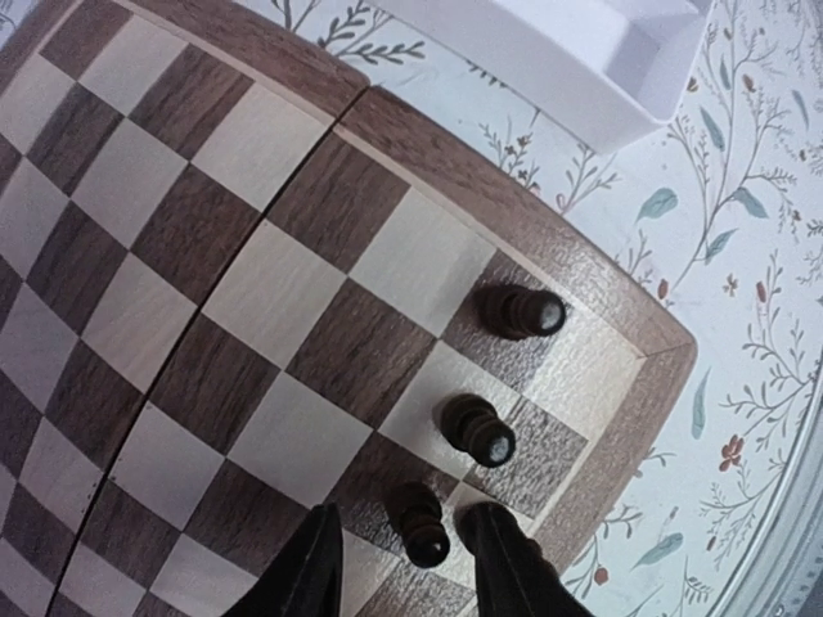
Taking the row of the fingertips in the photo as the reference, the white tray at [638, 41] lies above it.
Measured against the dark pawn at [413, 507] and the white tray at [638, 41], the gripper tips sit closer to the dark pawn.
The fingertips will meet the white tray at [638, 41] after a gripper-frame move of 105 millimetres to the right, 127 millimetres up and 132 millimetres forward.
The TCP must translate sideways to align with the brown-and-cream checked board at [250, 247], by 43 millimetres to the left.
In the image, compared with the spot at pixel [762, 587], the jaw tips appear higher.
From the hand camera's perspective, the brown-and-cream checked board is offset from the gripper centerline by 52 millimetres up.
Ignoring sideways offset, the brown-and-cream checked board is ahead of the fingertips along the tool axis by 45 millimetres.
